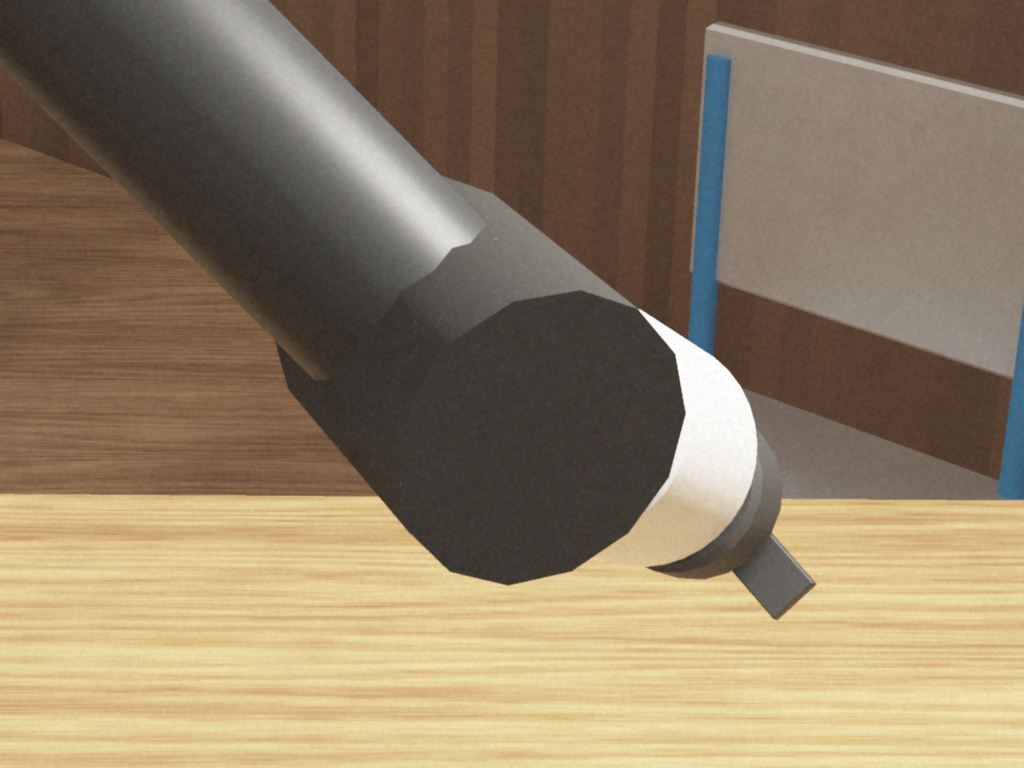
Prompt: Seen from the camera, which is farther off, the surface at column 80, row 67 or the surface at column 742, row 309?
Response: The surface at column 742, row 309.

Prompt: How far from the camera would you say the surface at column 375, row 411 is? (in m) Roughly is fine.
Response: 0.52 m.

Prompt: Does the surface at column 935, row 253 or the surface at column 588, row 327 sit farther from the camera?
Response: The surface at column 935, row 253.

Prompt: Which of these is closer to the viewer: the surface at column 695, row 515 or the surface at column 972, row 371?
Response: The surface at column 695, row 515.

